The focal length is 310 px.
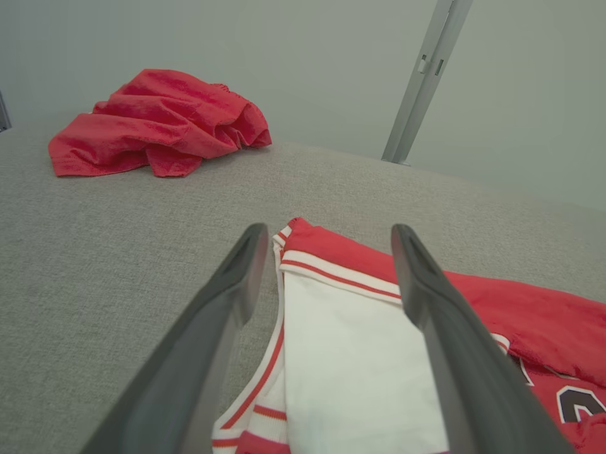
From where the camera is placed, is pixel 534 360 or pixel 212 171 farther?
pixel 212 171

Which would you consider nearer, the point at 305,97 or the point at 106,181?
the point at 106,181

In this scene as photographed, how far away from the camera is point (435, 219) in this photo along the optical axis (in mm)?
350

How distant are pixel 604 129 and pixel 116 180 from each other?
42.87 inches

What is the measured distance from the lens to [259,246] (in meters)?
0.10

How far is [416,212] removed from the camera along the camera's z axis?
0.35 meters

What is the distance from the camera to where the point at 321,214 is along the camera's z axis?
1.041 feet

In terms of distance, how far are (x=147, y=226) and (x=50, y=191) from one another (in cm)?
10.1

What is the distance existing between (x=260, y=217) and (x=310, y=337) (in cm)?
13.5

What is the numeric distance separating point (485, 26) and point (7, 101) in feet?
3.80

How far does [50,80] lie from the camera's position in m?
0.73

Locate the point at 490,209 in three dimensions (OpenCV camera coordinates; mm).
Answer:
(257, -25, 407)

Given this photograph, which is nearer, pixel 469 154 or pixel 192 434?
pixel 192 434

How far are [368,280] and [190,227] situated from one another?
6.15 inches

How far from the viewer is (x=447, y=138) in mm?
783

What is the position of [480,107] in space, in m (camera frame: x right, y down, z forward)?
(0.441, -0.299, 0.730)

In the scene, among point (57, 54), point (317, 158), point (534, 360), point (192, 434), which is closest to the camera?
point (192, 434)

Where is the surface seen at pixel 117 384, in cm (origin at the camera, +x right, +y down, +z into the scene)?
(-10.3, 8.8, 17.5)

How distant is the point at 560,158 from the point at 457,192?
0.62m

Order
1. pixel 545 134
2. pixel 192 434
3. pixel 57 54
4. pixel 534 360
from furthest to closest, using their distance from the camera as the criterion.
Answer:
pixel 545 134 → pixel 57 54 → pixel 534 360 → pixel 192 434

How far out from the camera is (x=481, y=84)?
698 millimetres

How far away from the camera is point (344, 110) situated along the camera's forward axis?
2.444 ft

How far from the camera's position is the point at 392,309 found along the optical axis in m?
0.22
